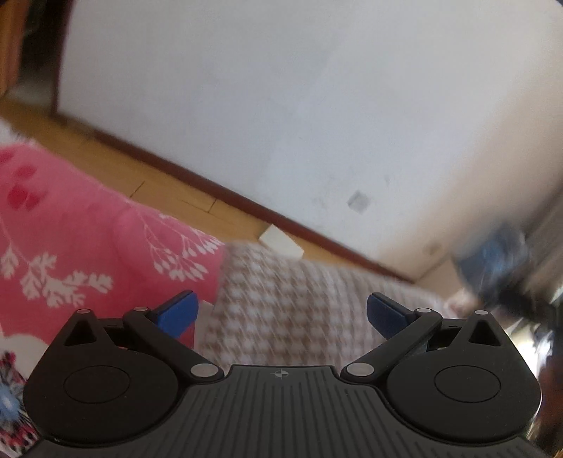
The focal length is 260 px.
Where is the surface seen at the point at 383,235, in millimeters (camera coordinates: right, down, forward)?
(464, 14, 1169)

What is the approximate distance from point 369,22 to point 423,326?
896 millimetres

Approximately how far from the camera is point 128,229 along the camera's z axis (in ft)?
1.12

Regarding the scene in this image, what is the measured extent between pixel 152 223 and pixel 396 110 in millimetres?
836

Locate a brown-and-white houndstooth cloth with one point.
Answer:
(299, 310)

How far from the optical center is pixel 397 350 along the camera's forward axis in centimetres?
7.1

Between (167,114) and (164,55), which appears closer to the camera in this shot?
(164,55)

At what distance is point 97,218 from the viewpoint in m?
0.32

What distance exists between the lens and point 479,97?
67.5 centimetres

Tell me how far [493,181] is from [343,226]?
0.75 meters

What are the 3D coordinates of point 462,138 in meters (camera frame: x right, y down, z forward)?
(0.691, -0.361, 0.800)

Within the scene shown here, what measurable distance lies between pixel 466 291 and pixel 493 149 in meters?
0.66

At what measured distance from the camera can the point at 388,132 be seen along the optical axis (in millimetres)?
849

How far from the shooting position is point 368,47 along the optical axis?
66.1 centimetres

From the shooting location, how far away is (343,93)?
0.78m

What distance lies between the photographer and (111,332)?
7.9 cm

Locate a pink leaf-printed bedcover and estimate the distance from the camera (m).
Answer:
(88, 240), 0.294 m

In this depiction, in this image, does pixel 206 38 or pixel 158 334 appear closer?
pixel 158 334
